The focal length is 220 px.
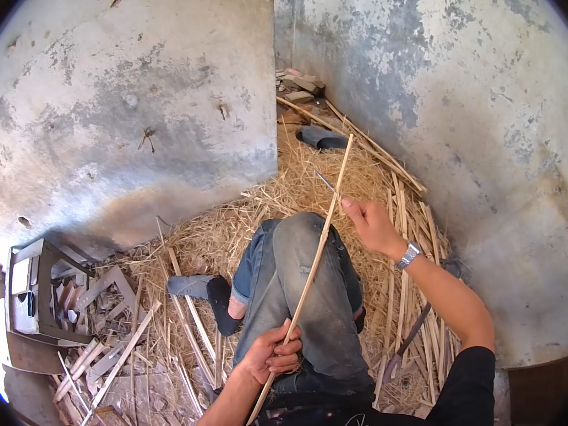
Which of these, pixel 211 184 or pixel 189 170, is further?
pixel 211 184

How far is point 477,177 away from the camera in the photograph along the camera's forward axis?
0.628 metres

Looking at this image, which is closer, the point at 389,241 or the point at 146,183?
the point at 389,241

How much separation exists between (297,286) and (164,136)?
58.8 cm

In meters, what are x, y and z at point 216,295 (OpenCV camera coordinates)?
(-0.261, 0.318, 0.772)

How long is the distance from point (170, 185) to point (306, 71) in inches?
60.47

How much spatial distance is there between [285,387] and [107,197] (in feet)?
2.800

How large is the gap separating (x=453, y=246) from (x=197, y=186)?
48.44 inches

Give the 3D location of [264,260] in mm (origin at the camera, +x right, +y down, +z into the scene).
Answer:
(-47, 112, 507)

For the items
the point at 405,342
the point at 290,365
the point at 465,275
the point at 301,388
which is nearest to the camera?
the point at 290,365

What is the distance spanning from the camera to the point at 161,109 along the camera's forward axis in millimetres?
511

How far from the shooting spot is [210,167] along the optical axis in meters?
0.795

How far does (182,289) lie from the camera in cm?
78.6

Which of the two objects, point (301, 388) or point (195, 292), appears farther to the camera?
point (195, 292)

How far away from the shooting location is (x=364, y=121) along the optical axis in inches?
47.97

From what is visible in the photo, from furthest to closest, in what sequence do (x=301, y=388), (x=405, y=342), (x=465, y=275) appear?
1. (x=465, y=275)
2. (x=405, y=342)
3. (x=301, y=388)

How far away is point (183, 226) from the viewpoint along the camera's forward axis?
974 mm

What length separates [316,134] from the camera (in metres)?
0.996

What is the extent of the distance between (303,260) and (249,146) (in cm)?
54.2

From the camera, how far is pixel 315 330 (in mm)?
373

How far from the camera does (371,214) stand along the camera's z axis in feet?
1.211

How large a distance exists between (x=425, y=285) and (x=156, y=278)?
1.007m

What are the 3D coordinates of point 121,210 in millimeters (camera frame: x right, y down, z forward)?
(-674, -9, 726)
